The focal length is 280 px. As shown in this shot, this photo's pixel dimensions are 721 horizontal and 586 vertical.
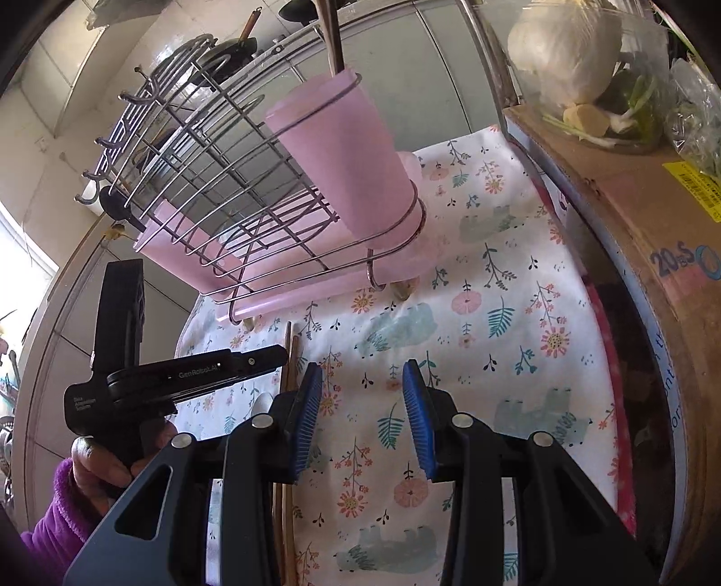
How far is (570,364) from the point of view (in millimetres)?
132

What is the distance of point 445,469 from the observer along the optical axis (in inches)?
2.51

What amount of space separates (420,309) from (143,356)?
97.7cm

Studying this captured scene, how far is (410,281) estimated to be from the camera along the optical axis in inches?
9.27

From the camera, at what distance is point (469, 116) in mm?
677

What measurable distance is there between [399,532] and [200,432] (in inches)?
9.89

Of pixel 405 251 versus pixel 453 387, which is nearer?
pixel 453 387

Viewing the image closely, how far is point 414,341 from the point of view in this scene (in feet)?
0.659

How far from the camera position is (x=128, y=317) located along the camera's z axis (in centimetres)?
12.7

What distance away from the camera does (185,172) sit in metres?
0.832

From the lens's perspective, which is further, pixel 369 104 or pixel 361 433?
pixel 361 433

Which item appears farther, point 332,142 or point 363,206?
point 363,206

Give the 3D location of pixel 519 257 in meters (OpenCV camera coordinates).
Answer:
(0.121, -0.031, 0.190)

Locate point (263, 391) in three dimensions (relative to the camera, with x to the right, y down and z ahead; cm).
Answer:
(-9.7, 9.1, 24.8)

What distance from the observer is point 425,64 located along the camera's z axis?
55.6cm

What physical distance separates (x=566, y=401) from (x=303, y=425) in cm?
14.8

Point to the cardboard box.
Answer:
(640,253)

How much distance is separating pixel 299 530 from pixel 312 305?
8.16 inches
